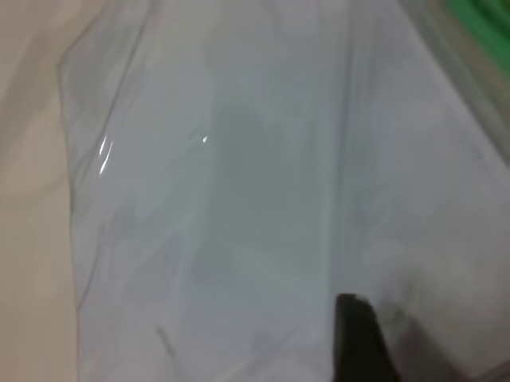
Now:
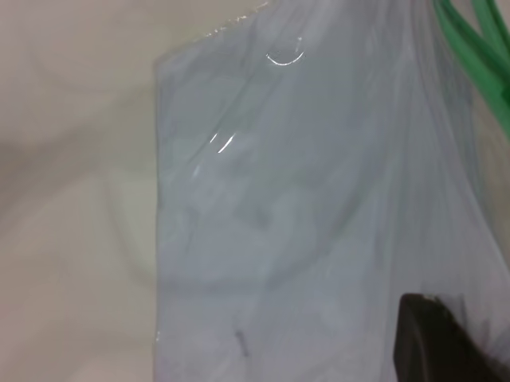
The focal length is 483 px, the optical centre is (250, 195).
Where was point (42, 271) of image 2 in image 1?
[11, 322]
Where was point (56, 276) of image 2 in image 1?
[22, 321]
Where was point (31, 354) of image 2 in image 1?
out of view
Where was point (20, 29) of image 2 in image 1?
out of view
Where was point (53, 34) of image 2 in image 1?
out of view
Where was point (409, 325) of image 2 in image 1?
on the gripper
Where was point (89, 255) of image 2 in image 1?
[41, 287]
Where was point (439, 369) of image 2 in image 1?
on the gripper
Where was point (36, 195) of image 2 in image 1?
out of view
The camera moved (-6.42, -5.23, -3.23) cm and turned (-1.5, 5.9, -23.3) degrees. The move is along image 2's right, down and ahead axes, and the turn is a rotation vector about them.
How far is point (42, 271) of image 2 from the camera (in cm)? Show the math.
In image 1: (11, 322)
Lens distortion: small
With the camera's turn undone = (11, 322) rotated by (1.5, -5.9, 23.3) degrees = (-83, 195)
Parallax in x = -83 − 42 = -125 px
Pixels from centre = -83 − 250 = -333 px
Depth = (focal length × move right − pixels from centre × move ahead) / parallax = (483 × (-6.42) − (-333) × (-3.23)) / (-125) = (-3100.86 − 1075.59) / (-125) = -4176.45 / (-125) = 33.4 cm
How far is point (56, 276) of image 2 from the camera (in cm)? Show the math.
In image 1: (22, 321)
Lens distortion: small
With the camera's turn undone = (22, 321) rotated by (1.5, -5.9, 23.3) degrees = (-71, 199)
Parallax in x = -71 − 56 = -127 px
Pixels from centre = -71 − 250 = -321 px
Depth = (focal length × move right − pixels from centre × move ahead) / parallax = (483 × (-6.42) − (-321) × (-3.23)) / (-127) = (-3100.86 − 1036.83) / (-127) = -4137.69 / (-127) = 32.6 cm
